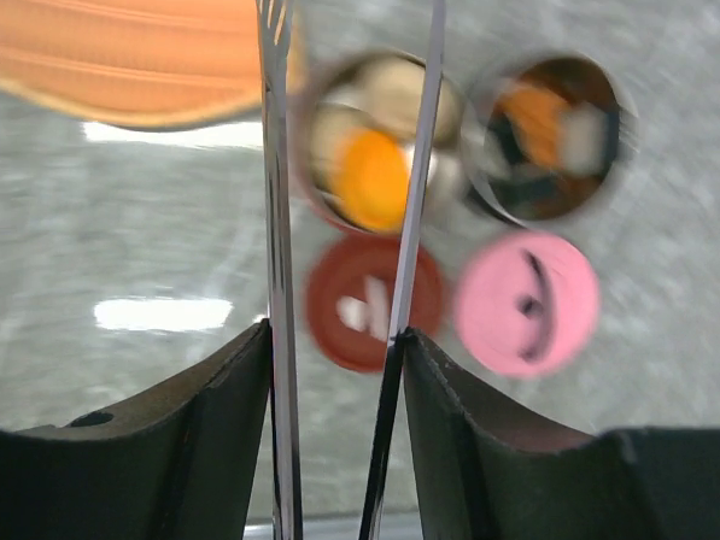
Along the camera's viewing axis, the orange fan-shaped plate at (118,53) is 12 inches out.
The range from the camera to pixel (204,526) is 3 inches.
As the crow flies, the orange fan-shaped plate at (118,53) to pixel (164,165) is 3 inches.
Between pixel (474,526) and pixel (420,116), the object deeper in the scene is pixel (420,116).
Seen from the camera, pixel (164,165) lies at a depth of 13 inches.
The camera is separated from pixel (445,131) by 12 inches.
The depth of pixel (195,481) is 3 inches.
